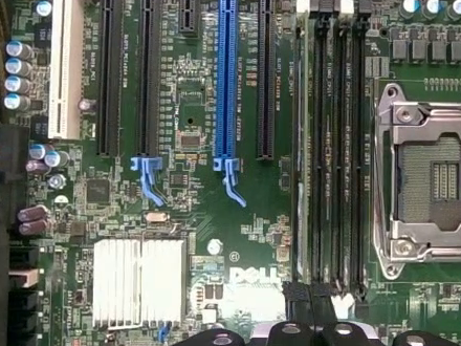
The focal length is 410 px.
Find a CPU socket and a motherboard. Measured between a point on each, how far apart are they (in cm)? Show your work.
CPU socket: at (448, 206), depth ~ 22.1 cm
Motherboard: at (344, 92), depth ~ 22.3 cm
Gap in the image plane ~ 8.3 cm
Depth gap = 22.3 - 22.1 = 0.2 cm
Distance = sqrt(gap in the image plane**2 + depth gap**2) = sqrt(8.3**2 + 0.2**2) = 8.3 cm
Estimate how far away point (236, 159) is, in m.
0.22
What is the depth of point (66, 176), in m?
0.22
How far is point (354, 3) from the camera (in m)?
0.23
